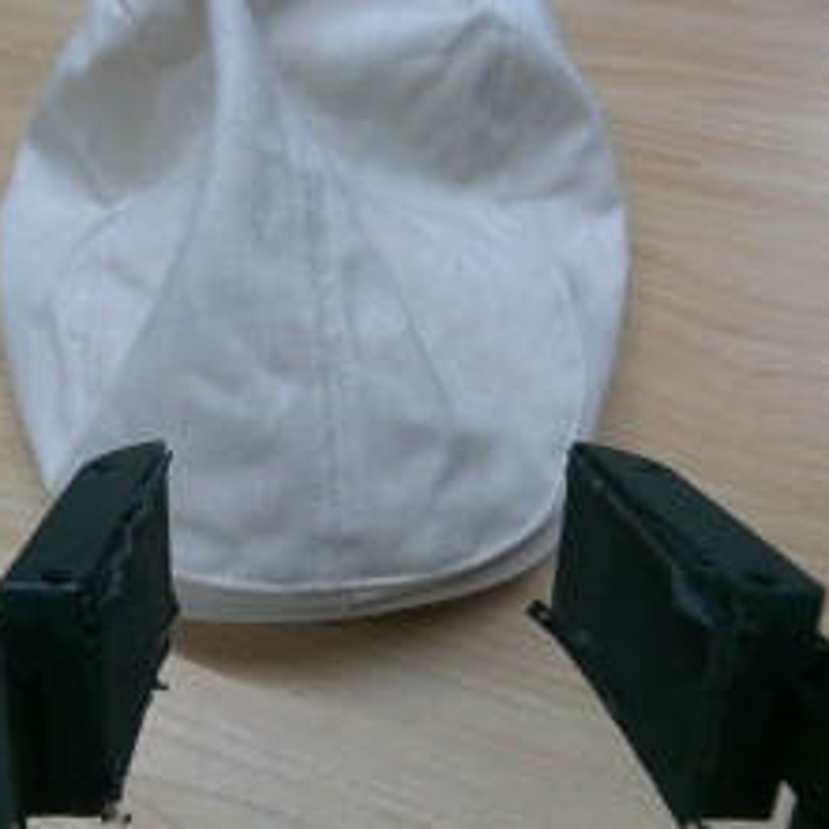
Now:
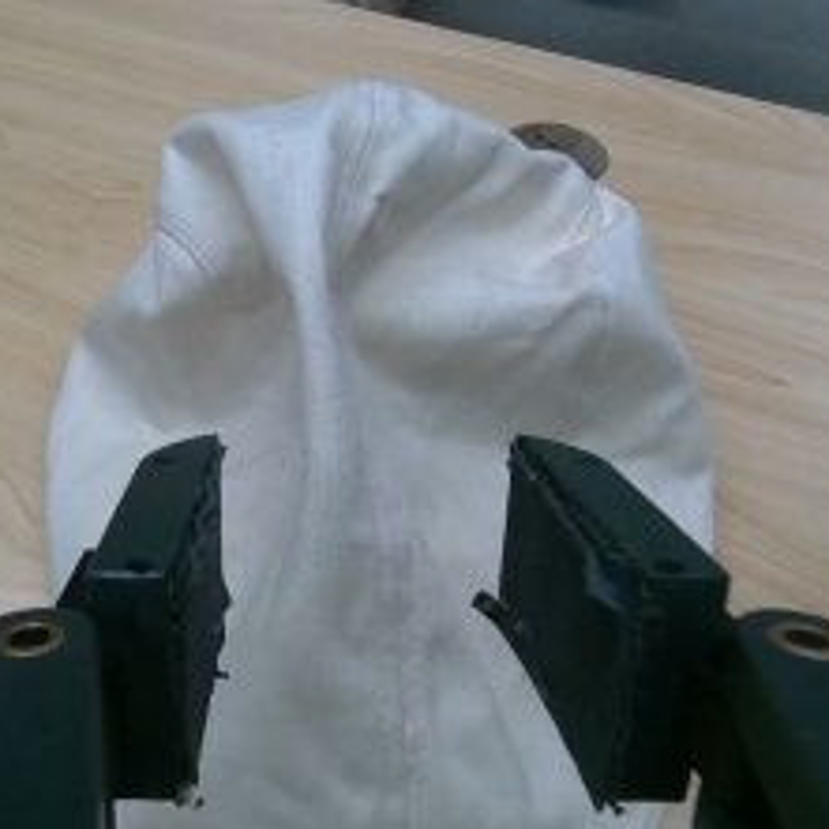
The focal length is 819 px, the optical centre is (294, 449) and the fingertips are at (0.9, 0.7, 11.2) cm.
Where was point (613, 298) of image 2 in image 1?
[511, 20]
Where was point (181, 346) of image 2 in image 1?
[118, 104]
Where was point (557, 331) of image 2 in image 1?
[460, 50]
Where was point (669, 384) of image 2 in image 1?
[575, 120]
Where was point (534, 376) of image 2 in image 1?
[443, 100]
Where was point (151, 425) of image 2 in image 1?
[94, 202]
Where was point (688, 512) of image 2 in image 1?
[603, 247]
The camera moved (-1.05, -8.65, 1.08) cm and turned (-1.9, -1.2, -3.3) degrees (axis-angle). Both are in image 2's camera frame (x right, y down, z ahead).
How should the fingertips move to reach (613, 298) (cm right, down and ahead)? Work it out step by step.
In image 1: (511, 20)
Lens distortion: small
With the camera's turn undone = (511, 20) rotated by (1.9, 1.2, 3.3) degrees = (559, -4)
Disparity in y = -4 - 298 = -302 px
Pixels from centre = -4 - 449 = -453 px
Depth = (focal length * move down - pixels from centre * move ahead) / disparity = (819 * (-8.65) - (-453) * 1.08) / (-302) = (-7084.35 - (-489.24)) / (-302) = -6595.11 / (-302) = 21.8 cm
Right of the camera = (x - centre x) * depth / focal length = (613 - 294) * 21.8 / 819 = 8.5 cm
Down from the camera = (y - centre y) * depth / focal length = (298 - 449) * 21.8 / 819 = -4.0 cm
Offset = (right, down, depth) - fingertips = (8.5, -4.0, 21.8) - (0.9, 0.7, 11.2) = (7.6, -4.7, 10.6) cm
Between the fingers? no
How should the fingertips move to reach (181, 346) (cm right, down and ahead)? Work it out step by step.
In image 1: (118, 104)
Lens distortion: small
With the camera's turn undone = (118, 104) rotated by (1.9, 1.2, 3.3) degrees = (154, 64)
Disparity in y = 64 - 346 = -282 px
Pixels from centre = 64 - 449 = -385 px
Depth = (focal length * move down - pixels from centre * move ahead) / disparity = (819 * (-8.65) - (-385) * 1.08) / (-282) = (-7084.35 - (-415.8)) / (-282) = -6668.55 / (-282) = 23.6 cm
Right of the camera = (x - centre x) * depth / focal length = (181 - 294) * 23.6 / 819 = -3.3 cm
Down from the camera = (y - centre y) * depth / focal length = (346 - 449) * 23.6 / 819 = -3.0 cm
Offset = (right, down, depth) - fingertips = (-3.3, -3.0, 23.6) - (0.9, 0.7, 11.2) = (-4.2, -3.7, 12.4) cm
Between the fingers? no
